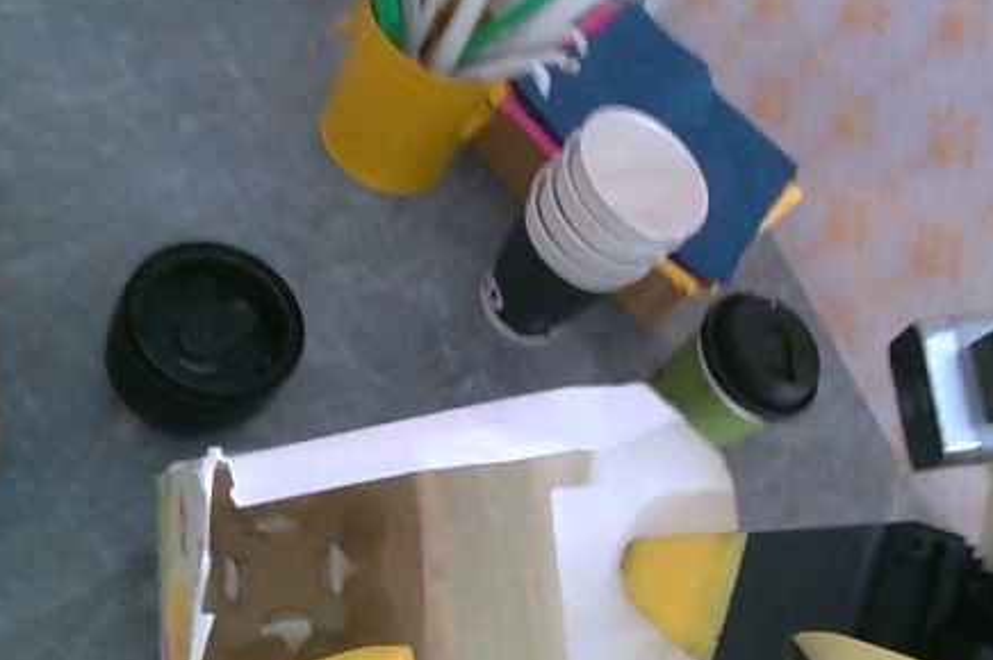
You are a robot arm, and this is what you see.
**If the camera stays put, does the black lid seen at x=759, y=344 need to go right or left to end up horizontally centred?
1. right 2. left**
2

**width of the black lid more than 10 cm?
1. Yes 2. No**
2

